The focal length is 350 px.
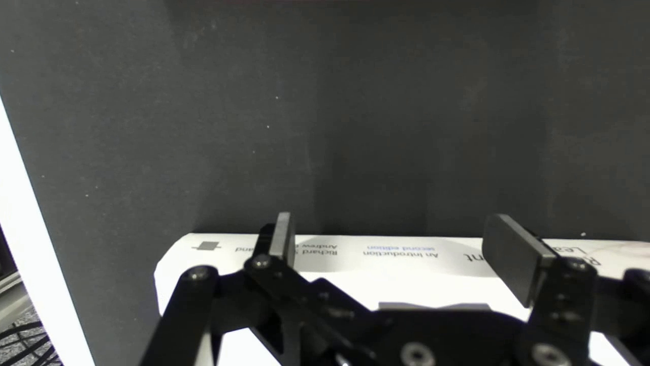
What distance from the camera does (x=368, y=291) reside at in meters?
0.160

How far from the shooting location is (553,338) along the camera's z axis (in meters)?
0.073

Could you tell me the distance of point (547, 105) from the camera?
0.170 meters

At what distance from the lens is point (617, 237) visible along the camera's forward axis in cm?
18.8

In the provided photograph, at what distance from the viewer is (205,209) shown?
0.183 m

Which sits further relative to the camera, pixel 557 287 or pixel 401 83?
pixel 401 83

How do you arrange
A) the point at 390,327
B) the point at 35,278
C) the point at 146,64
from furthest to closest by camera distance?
the point at 35,278 > the point at 146,64 > the point at 390,327

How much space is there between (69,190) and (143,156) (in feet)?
0.145

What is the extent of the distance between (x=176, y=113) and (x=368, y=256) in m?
0.117

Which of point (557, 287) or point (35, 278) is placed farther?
point (35, 278)

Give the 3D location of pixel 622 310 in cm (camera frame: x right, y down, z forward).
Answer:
(9.3, 3.9, 10.7)

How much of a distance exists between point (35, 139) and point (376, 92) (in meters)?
0.170

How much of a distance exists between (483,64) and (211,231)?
16.0cm

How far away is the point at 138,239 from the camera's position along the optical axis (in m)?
0.187

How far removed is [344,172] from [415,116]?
0.044m

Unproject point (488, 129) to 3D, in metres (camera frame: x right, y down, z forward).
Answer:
(0.084, -0.026, 0.173)

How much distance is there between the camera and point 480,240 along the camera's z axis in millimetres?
181

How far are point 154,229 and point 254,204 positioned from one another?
0.056 metres

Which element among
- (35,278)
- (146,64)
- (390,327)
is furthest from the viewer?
(35,278)

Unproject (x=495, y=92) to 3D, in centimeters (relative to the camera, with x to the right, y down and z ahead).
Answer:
(8.5, -4.3, 16.8)

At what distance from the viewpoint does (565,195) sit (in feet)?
0.596

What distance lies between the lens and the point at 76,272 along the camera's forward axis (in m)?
0.192

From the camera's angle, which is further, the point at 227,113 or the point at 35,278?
the point at 35,278
